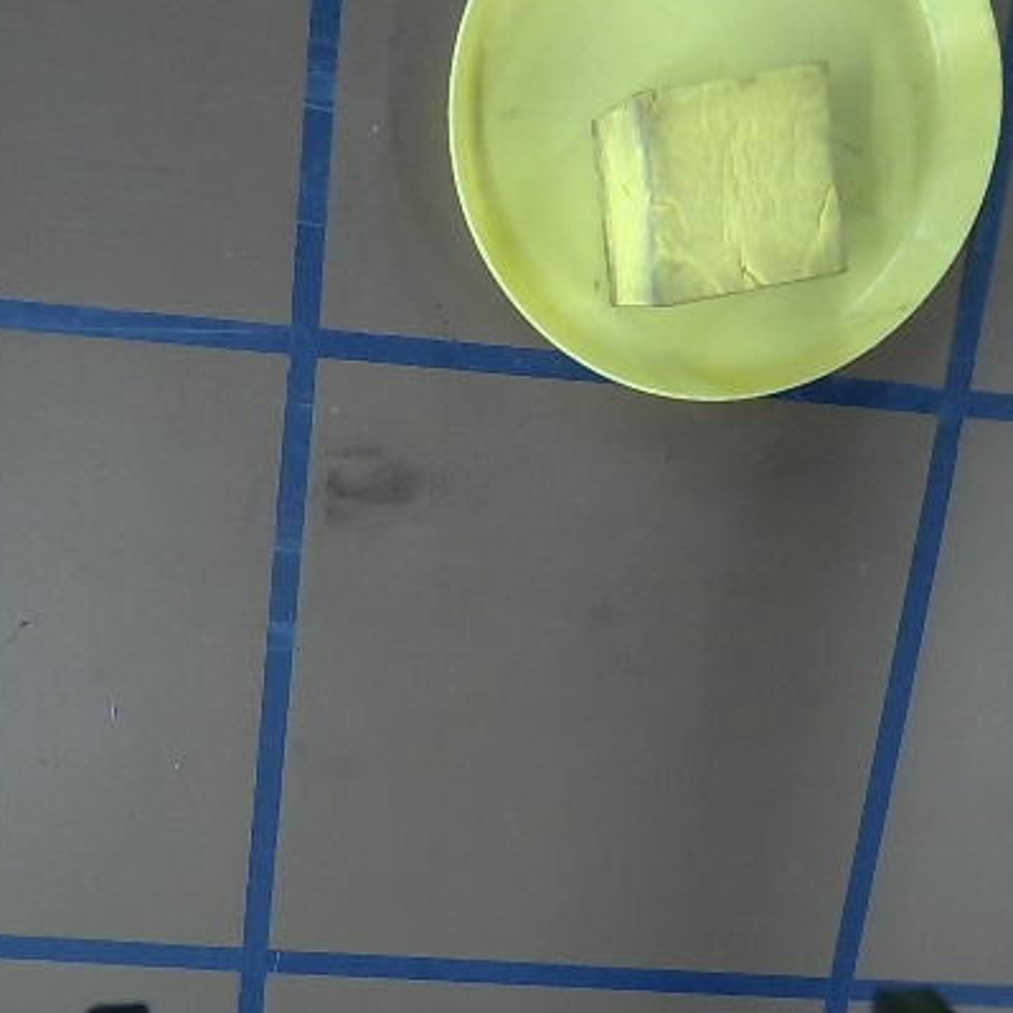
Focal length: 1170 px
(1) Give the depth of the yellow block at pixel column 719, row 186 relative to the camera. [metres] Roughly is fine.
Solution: Approx. 0.35 metres
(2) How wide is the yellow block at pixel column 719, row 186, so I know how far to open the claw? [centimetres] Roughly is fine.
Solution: Approx. 7 centimetres
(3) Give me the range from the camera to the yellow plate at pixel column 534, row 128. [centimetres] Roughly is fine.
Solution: Approx. 39 centimetres
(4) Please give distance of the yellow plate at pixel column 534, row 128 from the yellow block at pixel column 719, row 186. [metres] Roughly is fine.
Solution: Approx. 0.08 metres
